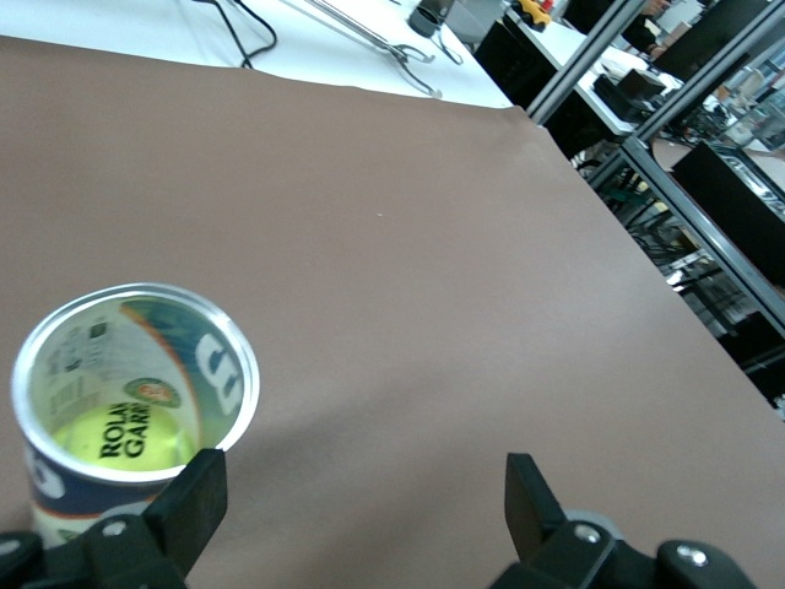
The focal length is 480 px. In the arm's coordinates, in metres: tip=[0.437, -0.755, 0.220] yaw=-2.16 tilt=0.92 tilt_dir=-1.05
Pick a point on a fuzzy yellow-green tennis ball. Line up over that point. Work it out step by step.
Fuzzy yellow-green tennis ball: pixel (124, 436)
Spot straight below the gripper: (214, 587)
Error right in the image: about -0.080 m
Error up in the image: about 0.033 m
Image right, in the arm's axes = (cos(yaw), sin(yaw)) = (cos(-2.16), sin(-2.16)) = (-0.556, -0.831)
Image up, in the arm's axes = (-sin(yaw), cos(yaw)) = (0.831, -0.556)
Move = error right * image right + error up * image up = -0.080 * (-0.556, -0.831) + 0.033 * (0.831, -0.556) = (0.072, 0.048) m
Goal = tip + move = (0.437, -0.755) + (0.072, 0.048) = (0.509, -0.707) m
Length of the move = sqrt(0.072^2 + 0.048^2) = 0.087 m
Lined up before moving (within 0.02 m)? 0.087 >= 0.02, so no
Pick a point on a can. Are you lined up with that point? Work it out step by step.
Can: pixel (140, 349)
Spot straight below the gripper: (214, 587)
Error right in the image: about -0.085 m
Error up in the image: about 0.059 m
Image right, in the arm's axes = (cos(yaw), sin(yaw)) = (cos(-2.16), sin(-2.16)) = (-0.556, -0.831)
Image up, in the arm's axes = (-sin(yaw), cos(yaw)) = (0.831, -0.556)
Move = error right * image right + error up * image up = -0.085 * (-0.556, -0.831) + 0.059 * (0.831, -0.556) = (0.096, 0.038) m
Goal = tip + move = (0.437, -0.755) + (0.096, 0.038) = (0.533, -0.717) m
Length of the move = sqrt(0.096^2 + 0.038^2) = 0.103 m
Lined up (within 0.02 m)? 0.103 >= 0.02, so no
